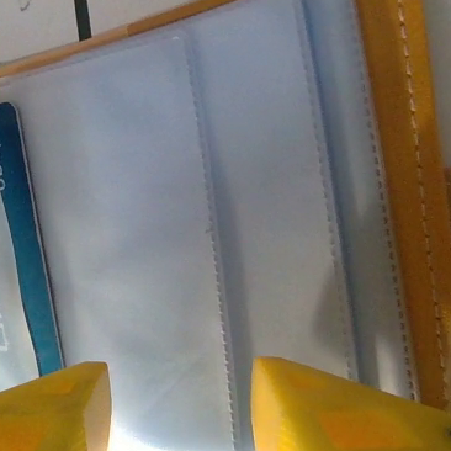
Input: Give the end-effector-frame move to the open tan-orange leather wallet at pixel (268, 179), all three parts. Round it.
Output: 2 cm to the right, 4 cm up and 2 cm forward
